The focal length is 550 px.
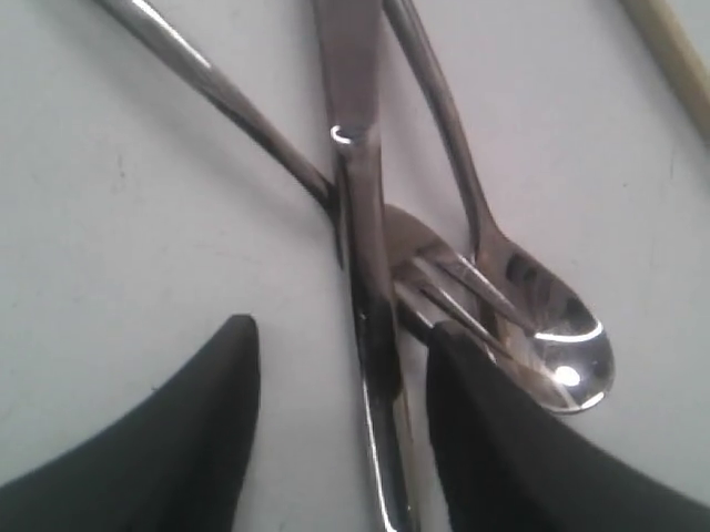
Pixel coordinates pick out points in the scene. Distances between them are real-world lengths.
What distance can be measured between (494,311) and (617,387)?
0.142ft

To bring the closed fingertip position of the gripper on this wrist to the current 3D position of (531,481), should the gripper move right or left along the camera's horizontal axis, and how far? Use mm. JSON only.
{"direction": "right", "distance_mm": 23}

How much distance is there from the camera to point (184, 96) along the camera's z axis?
12.7cm

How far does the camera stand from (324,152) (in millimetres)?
132

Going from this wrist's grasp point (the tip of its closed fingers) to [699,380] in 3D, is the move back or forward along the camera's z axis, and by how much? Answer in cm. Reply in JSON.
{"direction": "forward", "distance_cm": 3.3}

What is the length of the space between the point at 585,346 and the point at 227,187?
0.319 feet

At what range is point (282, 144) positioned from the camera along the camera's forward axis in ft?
0.415

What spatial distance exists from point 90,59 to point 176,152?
2.7cm

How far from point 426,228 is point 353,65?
0.043m

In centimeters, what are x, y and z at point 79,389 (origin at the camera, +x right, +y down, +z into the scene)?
(-6.0, 3.2, 12.1)

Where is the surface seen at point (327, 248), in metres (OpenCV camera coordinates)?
(-0.006, 0.001, 0.133)

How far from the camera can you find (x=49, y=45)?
0.121 meters

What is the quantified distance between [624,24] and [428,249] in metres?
0.085

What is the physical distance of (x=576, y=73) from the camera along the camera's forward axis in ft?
0.486

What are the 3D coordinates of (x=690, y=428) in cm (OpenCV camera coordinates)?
(9.3, 5.1, 15.3)

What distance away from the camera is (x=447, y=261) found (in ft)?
0.442

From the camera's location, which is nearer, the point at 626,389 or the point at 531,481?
the point at 531,481

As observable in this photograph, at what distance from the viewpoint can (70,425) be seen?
12.1cm

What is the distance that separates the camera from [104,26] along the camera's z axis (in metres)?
0.123

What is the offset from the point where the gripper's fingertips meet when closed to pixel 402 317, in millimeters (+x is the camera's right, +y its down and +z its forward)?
(12, -14, 12)

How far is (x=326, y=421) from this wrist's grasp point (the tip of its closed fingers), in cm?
1.8

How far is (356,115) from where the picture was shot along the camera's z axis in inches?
5.20

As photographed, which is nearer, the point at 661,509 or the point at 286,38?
the point at 661,509

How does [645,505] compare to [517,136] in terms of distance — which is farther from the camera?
[517,136]
